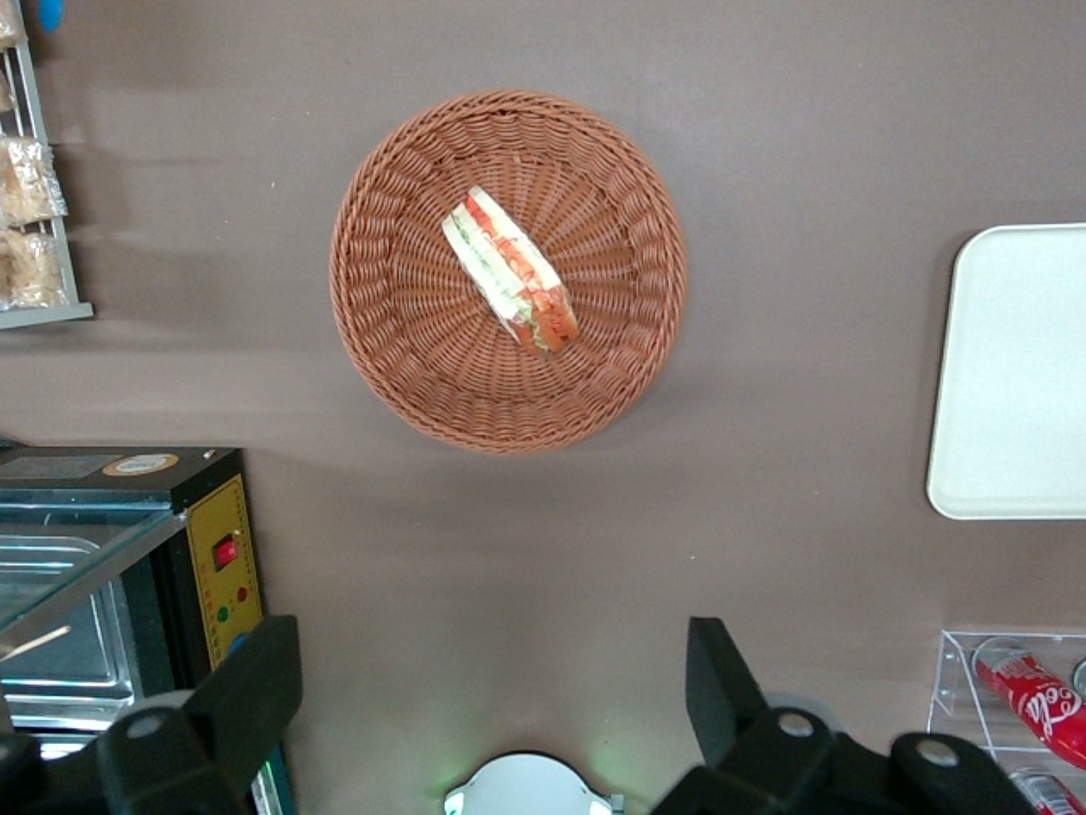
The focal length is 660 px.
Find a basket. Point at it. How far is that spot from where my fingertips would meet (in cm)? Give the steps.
Where the fingertips would meet: pixel (498, 627), depth ≈ 16.3 cm
Basket: pixel (425, 338), depth ≈ 59.9 cm
Forward = object depth − fingertip depth = 59.9 − 16.3 = 43.6 cm
Right of the fingertips ≈ -9.9 cm
Down from the fingertips ≈ -12.3 cm
Straight-line distance = √(forward² + right² + down²) = √(43.6² + (-9.9)² + (-12.3)²) = 46.4 cm
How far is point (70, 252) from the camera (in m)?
0.616
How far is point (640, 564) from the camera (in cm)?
65.9
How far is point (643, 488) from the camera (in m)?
0.638
